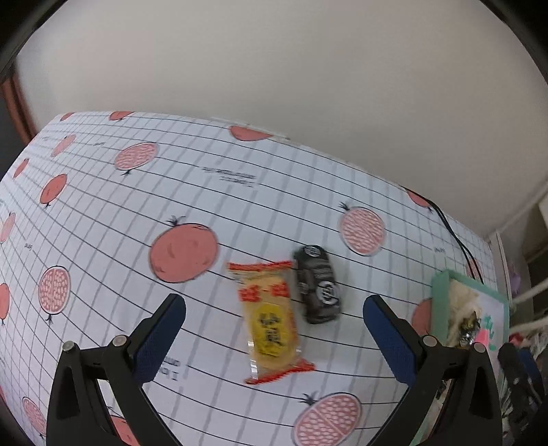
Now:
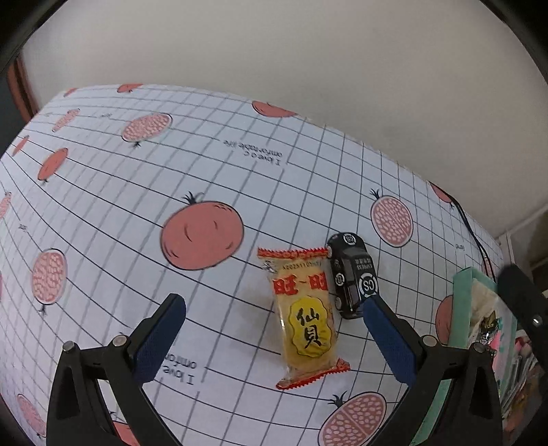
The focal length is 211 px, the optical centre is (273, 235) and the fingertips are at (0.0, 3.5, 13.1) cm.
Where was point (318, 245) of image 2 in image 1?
[284, 258]
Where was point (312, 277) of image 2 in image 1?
[274, 286]
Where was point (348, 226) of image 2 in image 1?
[315, 239]
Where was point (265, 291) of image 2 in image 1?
[235, 299]
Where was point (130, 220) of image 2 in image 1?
[123, 241]
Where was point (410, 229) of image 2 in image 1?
[382, 237]
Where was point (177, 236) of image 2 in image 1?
[163, 254]
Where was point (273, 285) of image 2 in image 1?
[240, 293]
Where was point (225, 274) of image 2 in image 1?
[202, 285]
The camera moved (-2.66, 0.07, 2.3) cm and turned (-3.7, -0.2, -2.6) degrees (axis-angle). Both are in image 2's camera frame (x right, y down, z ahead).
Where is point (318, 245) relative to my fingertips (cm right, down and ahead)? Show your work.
Same point in image 1: (284, 258)
Lens distortion: small
Without the rotation = (284, 258) rotated by (3.7, 0.2, 2.6) degrees = (284, 245)
Shift in x = 284 − 318 = -34 px
Pixels from centre = 284 − 273 = 11 px
Depth = (focal length × move right − pixels from centre × move ahead) / shift = (211 × (-2.66) − 11 × 2.3) / (-34) = (-561.26 − 25.3) / (-34) = -586.56 / (-34) = 17.3 cm
Right of the camera = (x − centre x) × depth / focal length = (318 − 273) × 17.3 / 211 = 3.7 cm
Down from the camera = (y − centre y) × depth / focal length = (245 − 235) × 17.3 / 211 = 0.8 cm
From the fingertips = (right, down, depth) − fingertips = (3.7, 0.8, 17.3) − (0.0, 3.5, 13.1) = (3.7, -2.7, 4.2) cm
Between the fingers? no
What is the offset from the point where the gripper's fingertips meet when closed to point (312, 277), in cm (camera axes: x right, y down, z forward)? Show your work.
Same point in image 1: (274, 286)
Lens distortion: small
Without the rotation = (274, 286) rotated by (3.7, 0.2, 2.6) degrees = (273, 272)
Shift in x = 273 − 312 = -39 px
Pixels from centre = 273 − 273 = 0 px
Depth = (focal length × move right − pixels from centre × move ahead) / shift = (211 × (-2.66) − 0 × 2.3) / (-39) = (-561.26 − 0) / (-39) = -561.26 / (-39) = 14.4 cm
Right of the camera = (x − centre x) × depth / focal length = (312 − 273) × 14.4 / 211 = 2.7 cm
Down from the camera = (y − centre y) × depth / focal length = (277 − 235) × 14.4 / 211 = 2.9 cm
From the fingertips = (right, down, depth) − fingertips = (2.7, 2.9, 14.4) − (0.0, 3.5, 13.1) = (2.7, -0.6, 1.3) cm
Between the fingers? maybe
